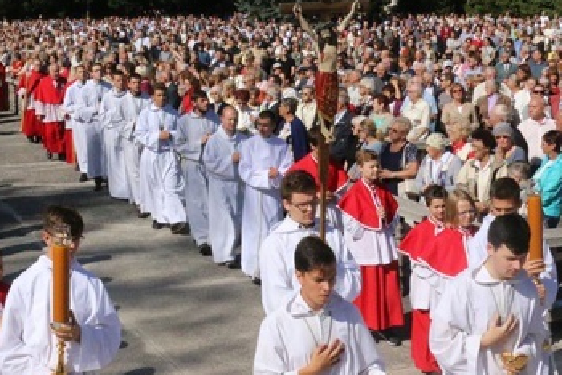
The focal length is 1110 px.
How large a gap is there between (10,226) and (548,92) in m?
8.06

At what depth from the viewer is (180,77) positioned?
17.4 m

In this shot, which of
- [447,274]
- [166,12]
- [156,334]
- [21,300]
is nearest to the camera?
[21,300]

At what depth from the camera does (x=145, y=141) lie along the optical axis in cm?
1423

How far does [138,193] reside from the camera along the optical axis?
14986 millimetres

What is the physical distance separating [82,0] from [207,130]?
2258 inches

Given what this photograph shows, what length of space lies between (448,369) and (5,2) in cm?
6533

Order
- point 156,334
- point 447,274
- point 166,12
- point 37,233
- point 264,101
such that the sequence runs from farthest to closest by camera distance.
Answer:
point 166,12 > point 264,101 > point 37,233 > point 156,334 > point 447,274

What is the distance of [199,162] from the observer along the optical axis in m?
12.9

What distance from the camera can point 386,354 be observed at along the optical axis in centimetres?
911

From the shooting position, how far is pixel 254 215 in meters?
11.4

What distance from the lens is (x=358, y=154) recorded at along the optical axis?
9106mm

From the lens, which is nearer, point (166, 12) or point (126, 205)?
point (126, 205)

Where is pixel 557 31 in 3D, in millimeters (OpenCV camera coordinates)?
(8885, -5043, 36136)

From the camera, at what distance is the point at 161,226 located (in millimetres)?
14288

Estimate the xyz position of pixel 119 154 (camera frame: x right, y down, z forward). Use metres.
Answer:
(-2.33, -0.47, 15.91)

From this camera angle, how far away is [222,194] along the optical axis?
12.2 m

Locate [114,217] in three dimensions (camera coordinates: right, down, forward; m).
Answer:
(-2.26, 0.40, 15.00)

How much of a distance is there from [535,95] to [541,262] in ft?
26.3

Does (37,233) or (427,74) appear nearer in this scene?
(37,233)

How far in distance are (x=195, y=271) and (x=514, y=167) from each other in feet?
13.2

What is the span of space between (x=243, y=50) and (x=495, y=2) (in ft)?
96.2
